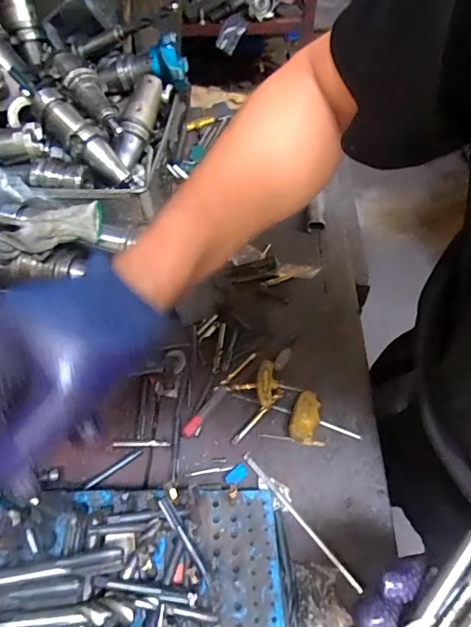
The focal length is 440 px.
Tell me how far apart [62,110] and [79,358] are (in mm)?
497

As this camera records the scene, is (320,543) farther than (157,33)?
No

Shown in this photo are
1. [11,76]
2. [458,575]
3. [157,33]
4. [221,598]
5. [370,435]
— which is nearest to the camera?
[458,575]

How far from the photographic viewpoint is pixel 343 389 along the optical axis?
0.50 metres

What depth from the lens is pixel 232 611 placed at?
1.202ft

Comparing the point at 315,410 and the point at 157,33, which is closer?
the point at 315,410

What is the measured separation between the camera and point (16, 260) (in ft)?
1.73

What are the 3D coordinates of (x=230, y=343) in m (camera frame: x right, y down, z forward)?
(-0.006, 0.036, 0.531)

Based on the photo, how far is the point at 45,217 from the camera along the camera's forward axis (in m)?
0.53

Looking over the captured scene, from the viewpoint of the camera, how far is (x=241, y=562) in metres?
0.39

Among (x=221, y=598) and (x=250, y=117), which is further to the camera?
(x=221, y=598)

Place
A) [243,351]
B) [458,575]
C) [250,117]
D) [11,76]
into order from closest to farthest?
[458,575] < [250,117] < [243,351] < [11,76]

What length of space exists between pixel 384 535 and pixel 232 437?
16.8 centimetres

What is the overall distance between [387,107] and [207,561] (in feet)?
1.23

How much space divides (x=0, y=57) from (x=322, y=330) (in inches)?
26.27

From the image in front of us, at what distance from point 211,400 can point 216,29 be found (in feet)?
4.51

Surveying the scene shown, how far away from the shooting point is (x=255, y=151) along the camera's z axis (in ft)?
1.00

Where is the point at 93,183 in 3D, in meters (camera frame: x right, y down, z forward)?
(-0.204, -0.187, 0.617)

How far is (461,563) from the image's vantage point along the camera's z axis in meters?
0.26

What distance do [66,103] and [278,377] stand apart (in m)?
0.47

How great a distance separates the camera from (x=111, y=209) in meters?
0.59

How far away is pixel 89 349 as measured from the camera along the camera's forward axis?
0.697 ft

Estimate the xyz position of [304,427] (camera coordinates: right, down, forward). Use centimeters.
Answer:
(7.1, 11.8, 46.3)
